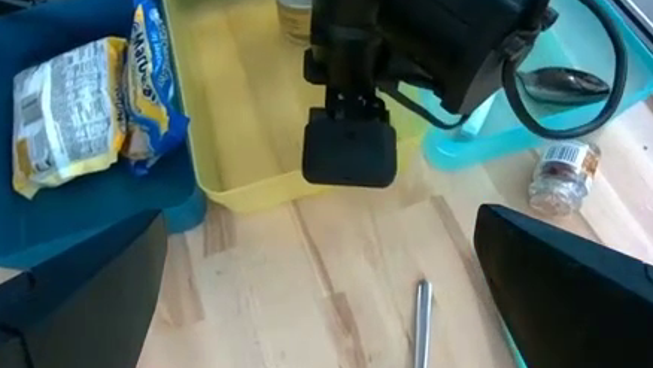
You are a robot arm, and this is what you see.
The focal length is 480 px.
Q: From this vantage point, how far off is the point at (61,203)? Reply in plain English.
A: From where the picture was taken, the point at (61,203) is about 0.43m away.
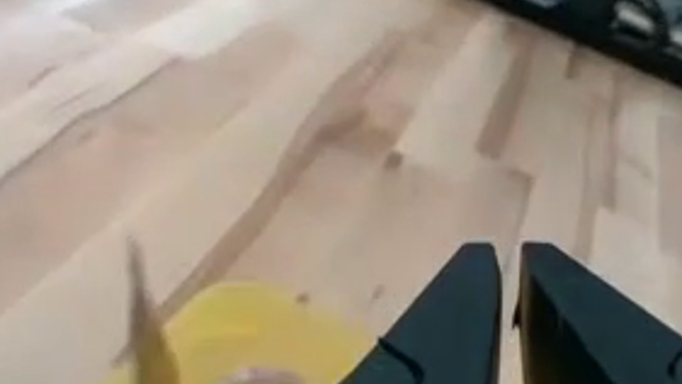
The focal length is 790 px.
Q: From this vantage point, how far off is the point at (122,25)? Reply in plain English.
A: From where the picture was taken, the point at (122,25) is about 0.51m away.
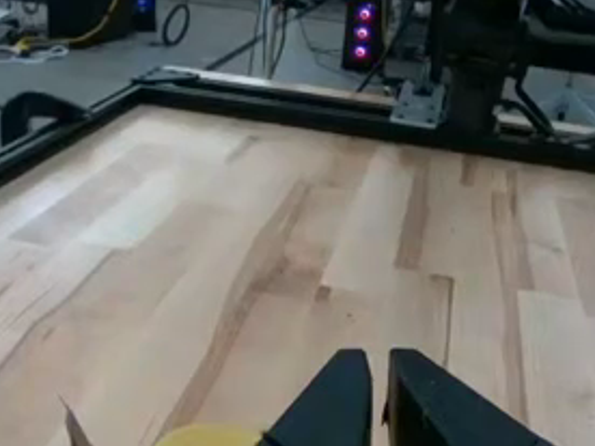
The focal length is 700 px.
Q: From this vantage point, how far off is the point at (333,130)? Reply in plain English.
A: From where the picture was taken, the point at (333,130) is about 0.77m away.
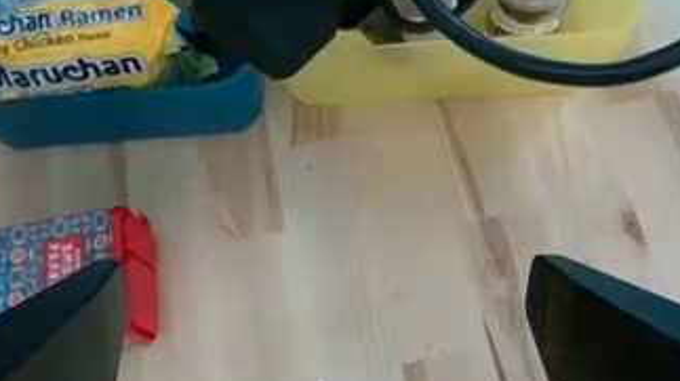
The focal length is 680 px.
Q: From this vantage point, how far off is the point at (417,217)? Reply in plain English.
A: From where the picture was taken, the point at (417,217) is about 0.37m away.
